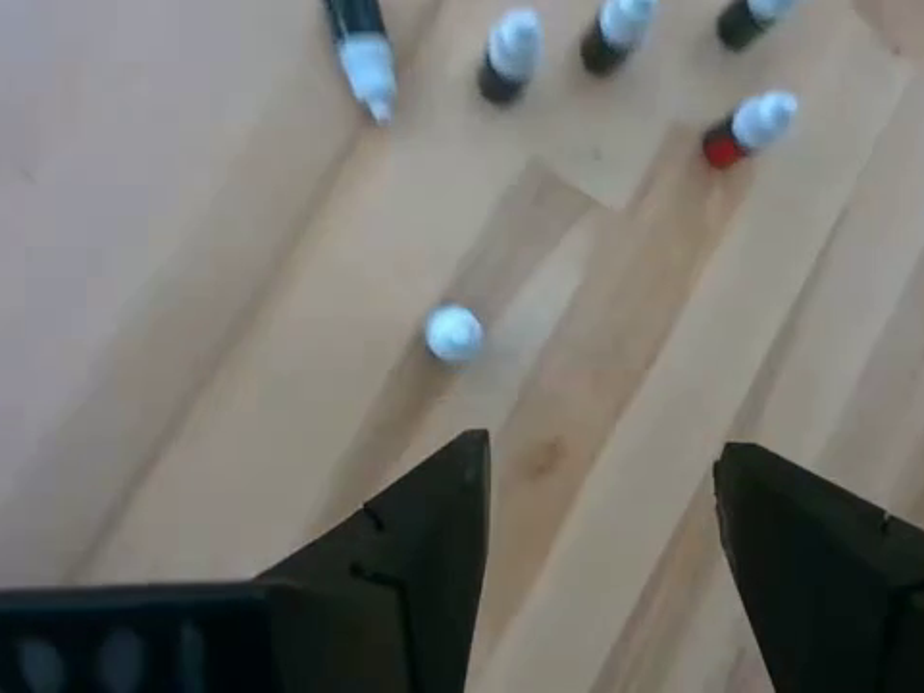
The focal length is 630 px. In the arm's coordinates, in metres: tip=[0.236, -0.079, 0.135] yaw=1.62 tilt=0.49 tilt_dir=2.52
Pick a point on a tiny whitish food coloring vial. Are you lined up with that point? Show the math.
Tiny whitish food coloring vial: at (516, 37)
Going straight down, the gripper lands at: (472, 413)
Error right in the image ≈ 0.005 m
Error up in the image ≈ 0.122 m
Image right, in the arm's axes = (cos(yaw), sin(yaw)) = (cos(1.62), sin(1.62)) = (-0.049, 0.999)
Image up, in the arm's axes = (-sin(yaw), cos(yaw)) = (-0.999, -0.049)
Move = error right × image right + error up × image up = 0.005 × (-0.049, 0.999) + 0.122 × (-0.999, -0.049) = (-0.122, -0.001) m
New position = tip + move = (0.236, -0.079) + (-0.122, -0.001) = (0.114, -0.080) m
Distance to move = √((-0.122)² + (-0.001)²) = 0.122 m
Lined up (within 0.02 m)? 0.122 ≥ 0.02, so no
